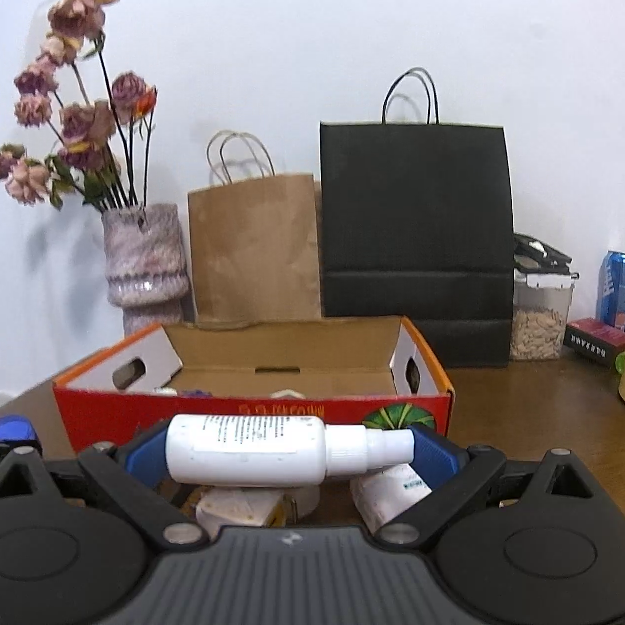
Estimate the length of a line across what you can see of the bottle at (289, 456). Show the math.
Physical span ≈ 2.5 cm
Edges: (289, 487), (290, 416)
Span in the image = √((290 - 289)² + (487 - 416)²) = 71 px
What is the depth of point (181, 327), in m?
0.484
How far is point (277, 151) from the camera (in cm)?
53.0
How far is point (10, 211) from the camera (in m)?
0.643
